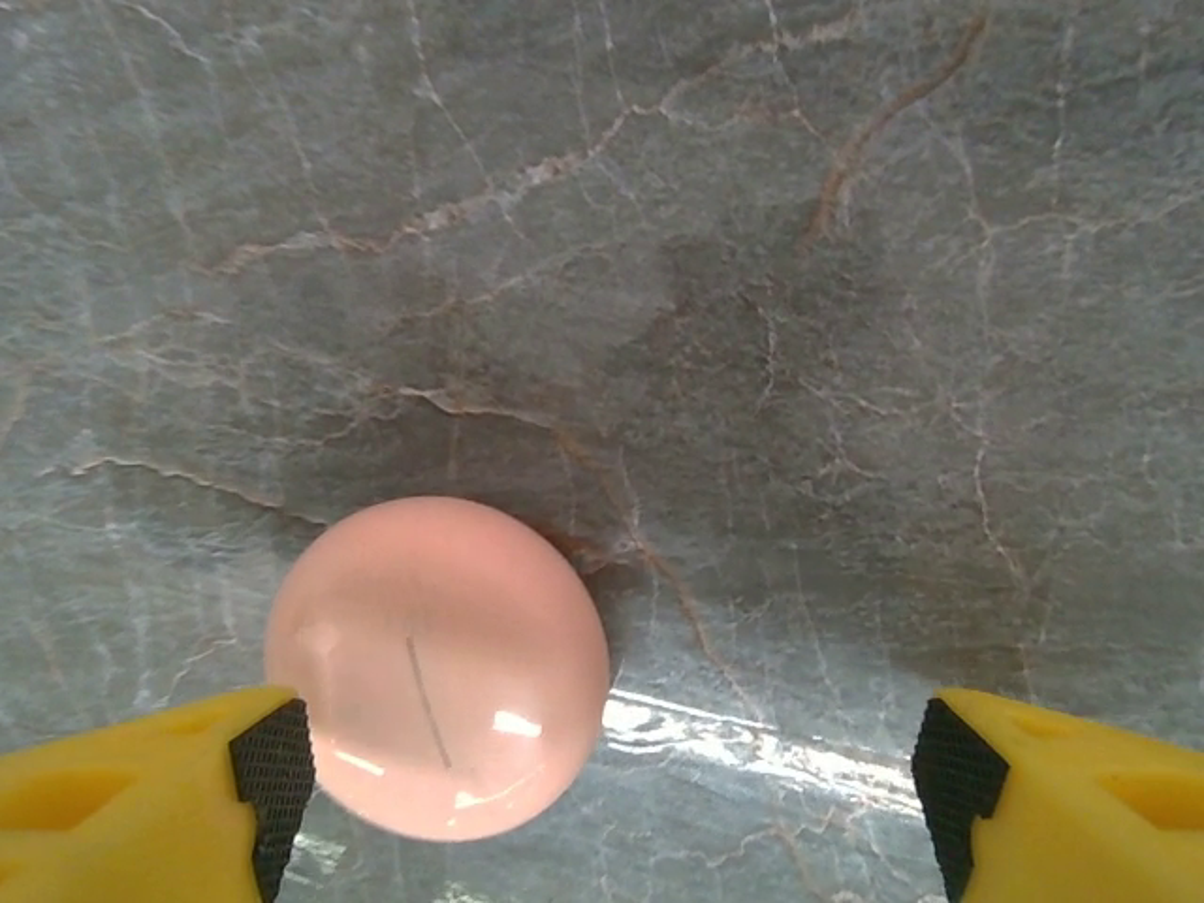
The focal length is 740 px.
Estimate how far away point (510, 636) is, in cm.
9.6
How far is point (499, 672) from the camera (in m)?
0.10
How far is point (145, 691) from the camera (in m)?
0.13
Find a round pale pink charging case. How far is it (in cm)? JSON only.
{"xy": [437, 638], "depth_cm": 9.7}
